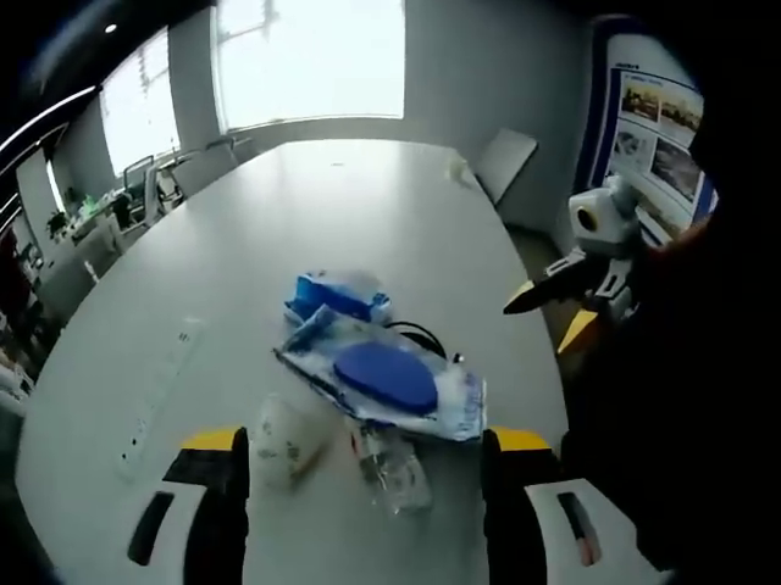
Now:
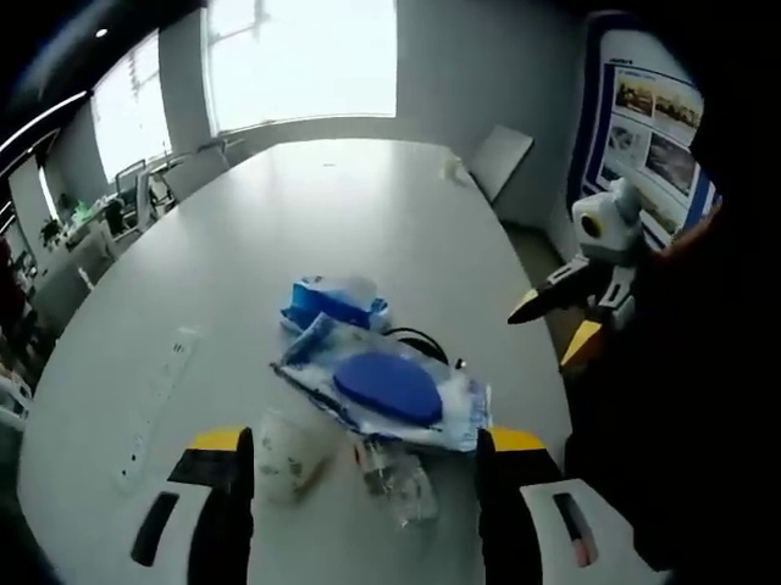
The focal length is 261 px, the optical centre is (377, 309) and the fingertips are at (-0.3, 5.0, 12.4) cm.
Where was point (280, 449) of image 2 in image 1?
[279, 432]
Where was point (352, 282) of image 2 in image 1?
[354, 276]
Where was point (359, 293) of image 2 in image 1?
[361, 287]
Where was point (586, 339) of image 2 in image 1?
[582, 327]
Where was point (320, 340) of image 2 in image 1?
[321, 330]
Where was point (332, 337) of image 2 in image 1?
[334, 327]
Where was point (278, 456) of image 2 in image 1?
[277, 440]
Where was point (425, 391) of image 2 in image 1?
[422, 382]
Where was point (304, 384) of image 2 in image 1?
[304, 370]
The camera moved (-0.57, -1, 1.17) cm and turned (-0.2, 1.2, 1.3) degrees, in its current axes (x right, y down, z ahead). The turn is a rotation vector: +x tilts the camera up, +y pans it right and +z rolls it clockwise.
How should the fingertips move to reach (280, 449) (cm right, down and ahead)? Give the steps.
In image 1: (279, 432)
Lens distortion: too large to triangulate
Depth by eye ≈ 20.5 cm
Right of the camera ≈ -9.1 cm
Down from the camera ≈ 13.0 cm
Offset = (right, down, depth) − fingertips = (-9.1, 13.0, 20.5) − (-0.3, 5.0, 12.4) = (-8.8, 8.0, 8.1) cm
Would closing now pinch that exact spot? no
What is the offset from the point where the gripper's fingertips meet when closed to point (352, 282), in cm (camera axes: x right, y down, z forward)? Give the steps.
In image 1: (354, 276)
Lens distortion: small
Without the rotation = (354, 276) rotated by (0.2, -1.2, -1.3) degrees = (348, 276)
Shift in y = 276 − 282 = -6 px, too small to triangulate
Depth by eye ≈ 36.2 cm
Right of the camera = (x − centre x) × depth ÷ focal length = (352 − 377) × 36.2 ÷ 261 = -3.5 cm
Down from the camera = (y − centre y) × depth ÷ focal length = (282 − 309) × 36.2 ÷ 261 = -3.7 cm
Offset = (right, down, depth) − fingertips = (-3.5, -3.7, 36.2) − (-0.3, 5.0, 12.4) = (-3.2, -8.7, 23.8) cm
Would closing now pinch that exact spot? no
